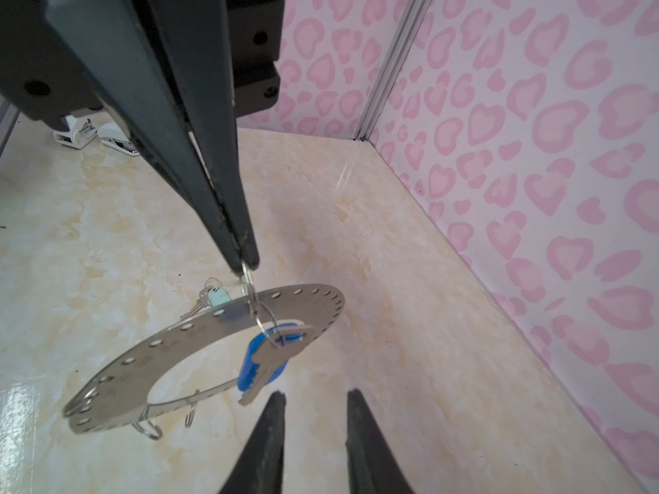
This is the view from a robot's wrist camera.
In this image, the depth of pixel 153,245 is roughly 14 inches.
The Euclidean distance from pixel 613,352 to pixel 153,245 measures 26 inches.
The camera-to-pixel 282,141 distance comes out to 25 inches.
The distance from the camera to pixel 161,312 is 12 inches.
